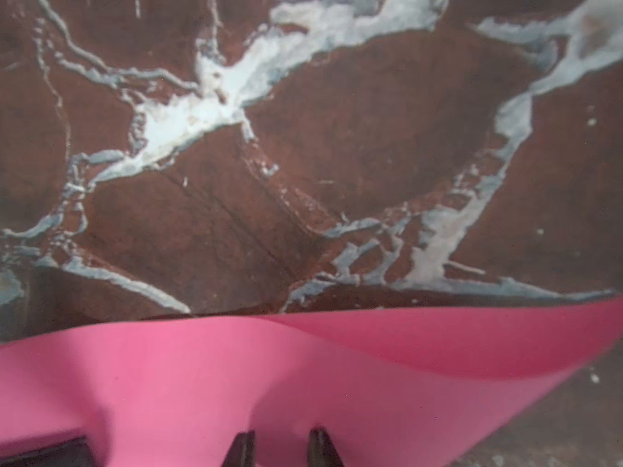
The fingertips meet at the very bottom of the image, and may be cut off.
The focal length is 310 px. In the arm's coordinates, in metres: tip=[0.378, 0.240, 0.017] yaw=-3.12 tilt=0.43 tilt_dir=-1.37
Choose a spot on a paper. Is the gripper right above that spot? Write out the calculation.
Paper: at (181, 382)
Spot straight below the gripper: (282, 447)
Gap right in the image ≈ -0.032 m
Gap up in the image ≈ 0.018 m
Image right, in the arm's axes = (cos(yaw), sin(yaw)) = (cos(-3.12), sin(-3.12)) = (-1.000, -0.022)
Image up, in the arm's axes = (-sin(yaw), cos(yaw)) = (0.022, -1.000)
Move = gap right × image right + gap up × image up = -0.032 × (-1.000, -0.022) + 0.018 × (0.022, -1.000) = (0.032, -0.017) m
Goal = tip + move = (0.378, 0.240) + (0.032, -0.017) = (0.410, 0.223) m
Distance to move = √(0.032² + (-0.017)²) = 0.036 m
Lined up (within 0.02 m)? 0.036 ≥ 0.02, so no
